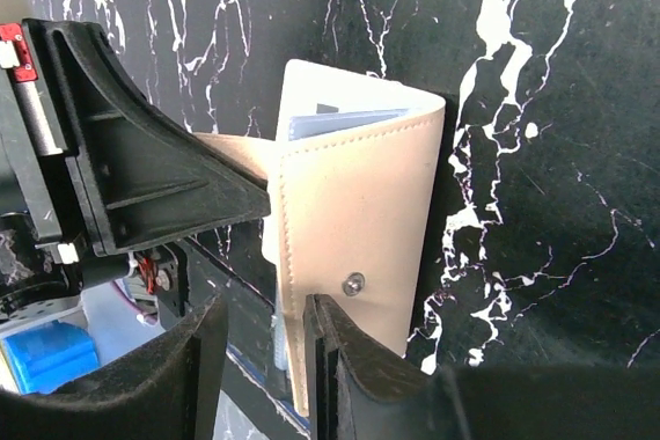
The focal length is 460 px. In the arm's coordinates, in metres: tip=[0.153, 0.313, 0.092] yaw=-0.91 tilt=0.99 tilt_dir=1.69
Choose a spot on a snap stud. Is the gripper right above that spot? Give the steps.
Snap stud: at (353, 284)
Going straight down, the gripper lands at: (278, 295)
Gap right in the picture: about 0.007 m
Gap up in the picture: about -0.002 m
Picture right, in the arm's axes = (cos(yaw), sin(yaw)) = (cos(-0.91), sin(-0.91)) = (0.614, -0.790)
Picture up, in the arm's axes = (-sin(yaw), cos(yaw)) = (0.790, 0.614)
Move = gap right * picture right + gap up * picture up = 0.007 * (0.614, -0.790) + (-0.002) * (0.790, 0.614) = (0.003, -0.007) m
Goal = tip + move = (0.153, 0.313) + (0.003, -0.007) = (0.156, 0.306) m
Distance to move = sqrt(0.003^2 + (-0.007)^2) = 0.008 m
Lined up (within 0.02 m)? 0.008 < 0.02, so yes
